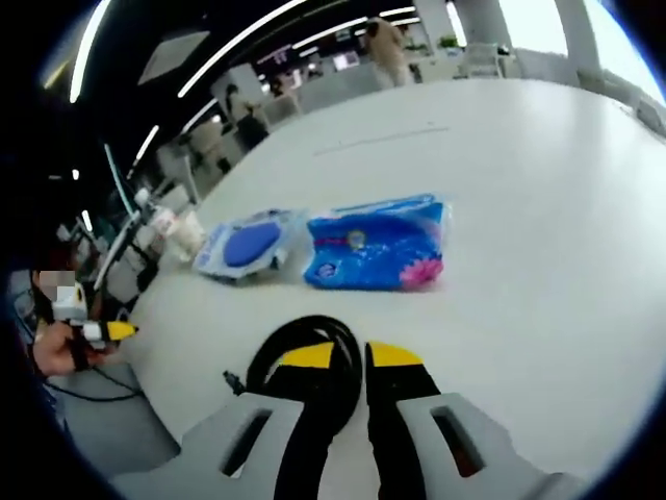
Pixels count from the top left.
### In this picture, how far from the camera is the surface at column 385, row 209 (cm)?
Depth: 20.2 centimeters.

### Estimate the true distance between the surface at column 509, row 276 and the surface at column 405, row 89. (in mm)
It comes to 859 millimeters.

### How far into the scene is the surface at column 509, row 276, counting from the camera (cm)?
I'd estimate 13.8 centimeters.

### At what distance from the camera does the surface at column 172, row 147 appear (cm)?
Approximately 328.7 centimeters.

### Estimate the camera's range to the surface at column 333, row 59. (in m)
Its depth is about 2.454 meters.

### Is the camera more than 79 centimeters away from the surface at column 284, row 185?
no

